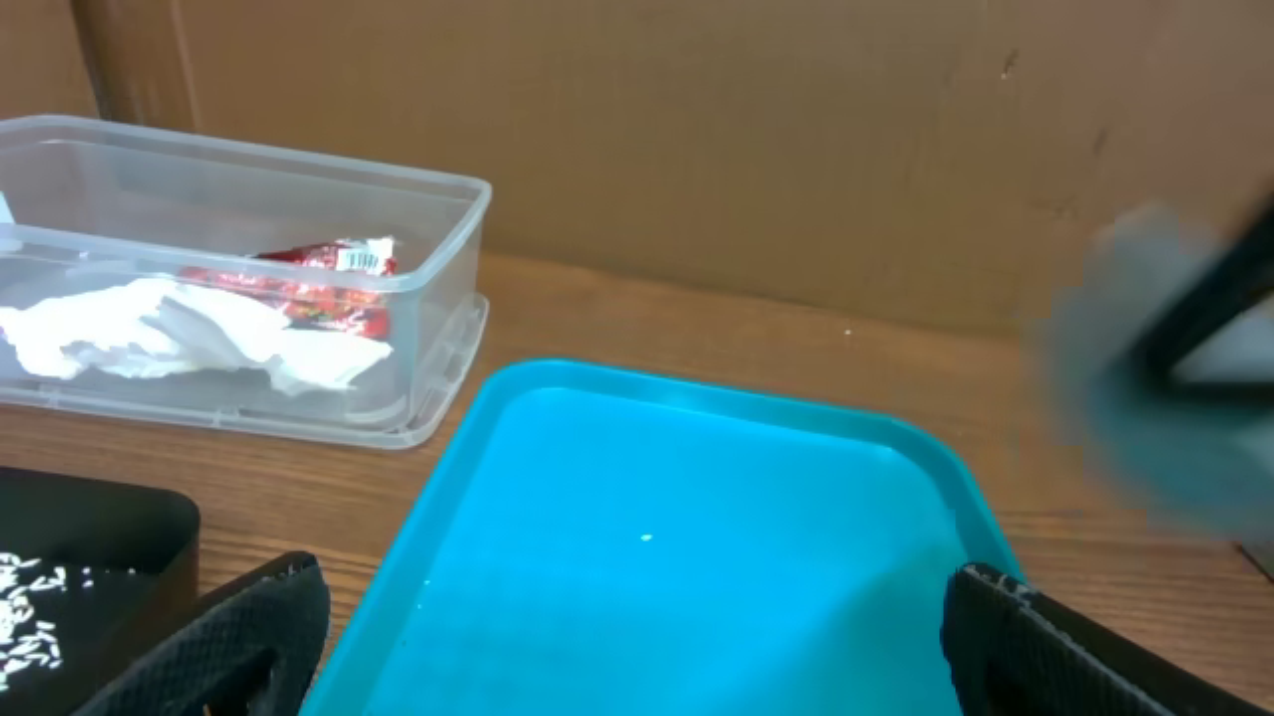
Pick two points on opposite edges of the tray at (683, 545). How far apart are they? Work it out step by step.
Actual size ≈ 30.9 cm
Opposite edges: (399, 537), (1002, 537)
Apparent size = 1002 - 399 = 603 px
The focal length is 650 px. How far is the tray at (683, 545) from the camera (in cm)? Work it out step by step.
Depth = focal length · actual size / apparent size = 650 · 30.9 / 603 = 33.3 cm
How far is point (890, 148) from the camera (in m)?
0.54
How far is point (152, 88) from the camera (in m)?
0.56
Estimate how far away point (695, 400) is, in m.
0.43
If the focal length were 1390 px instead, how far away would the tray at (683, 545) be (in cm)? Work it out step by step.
Depth = focal length · actual size / apparent size = 1390 · 30.9 / 603 = 71.2 cm
